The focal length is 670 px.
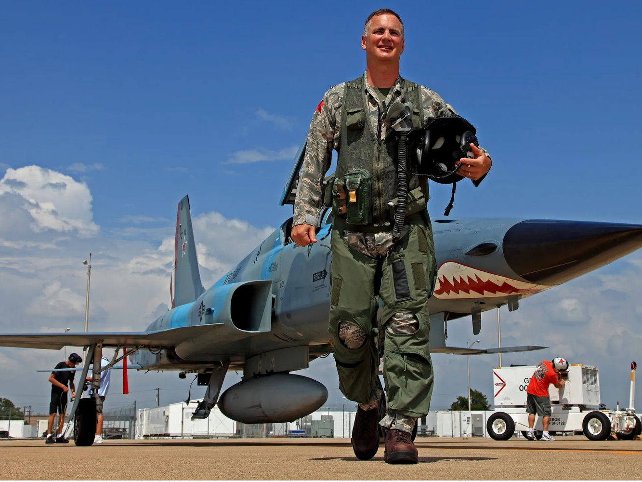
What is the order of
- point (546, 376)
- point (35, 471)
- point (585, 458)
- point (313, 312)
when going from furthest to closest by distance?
point (546, 376) → point (313, 312) → point (585, 458) → point (35, 471)

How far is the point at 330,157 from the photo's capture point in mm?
4029

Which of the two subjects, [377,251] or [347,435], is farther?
[347,435]

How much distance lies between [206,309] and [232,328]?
771mm

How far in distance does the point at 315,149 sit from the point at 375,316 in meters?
1.06

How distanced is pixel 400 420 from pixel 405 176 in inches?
50.2

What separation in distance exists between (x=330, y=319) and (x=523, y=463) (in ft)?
3.87

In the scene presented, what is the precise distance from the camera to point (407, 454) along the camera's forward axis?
306 centimetres

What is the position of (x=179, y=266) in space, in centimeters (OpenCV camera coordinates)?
(-317, 58, 1496)

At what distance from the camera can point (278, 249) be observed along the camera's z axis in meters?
9.23

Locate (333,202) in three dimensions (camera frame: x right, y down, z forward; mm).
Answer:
(67, -214, 3756)

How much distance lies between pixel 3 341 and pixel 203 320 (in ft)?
11.1

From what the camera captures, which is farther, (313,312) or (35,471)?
(313,312)

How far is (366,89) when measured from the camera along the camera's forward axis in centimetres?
389

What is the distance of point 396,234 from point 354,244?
0.79 ft

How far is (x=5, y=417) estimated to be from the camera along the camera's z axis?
24.5 meters

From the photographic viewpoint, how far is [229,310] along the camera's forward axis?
878 cm

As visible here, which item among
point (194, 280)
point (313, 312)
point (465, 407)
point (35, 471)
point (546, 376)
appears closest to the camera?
point (35, 471)

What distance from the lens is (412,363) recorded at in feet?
11.1

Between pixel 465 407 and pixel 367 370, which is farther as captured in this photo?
pixel 465 407

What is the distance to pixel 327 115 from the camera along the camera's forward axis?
13.0 feet

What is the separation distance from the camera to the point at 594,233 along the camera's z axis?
5422 millimetres

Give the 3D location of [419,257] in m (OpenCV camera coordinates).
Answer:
(0.52, 0.09, 3.59)
